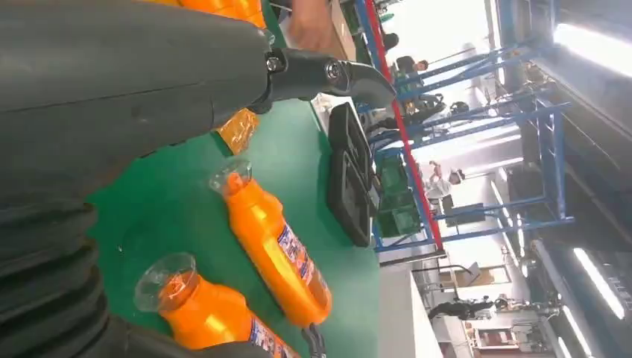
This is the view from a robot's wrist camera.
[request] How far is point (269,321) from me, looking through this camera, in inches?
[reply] 17.6 in
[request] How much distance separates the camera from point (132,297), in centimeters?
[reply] 27.7 cm
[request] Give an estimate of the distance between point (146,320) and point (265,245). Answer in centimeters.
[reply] 15.2 cm
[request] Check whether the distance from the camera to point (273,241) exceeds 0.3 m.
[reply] yep
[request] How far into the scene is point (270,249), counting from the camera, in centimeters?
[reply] 40.2 cm
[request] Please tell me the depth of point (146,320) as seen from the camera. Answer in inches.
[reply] 11.2 in
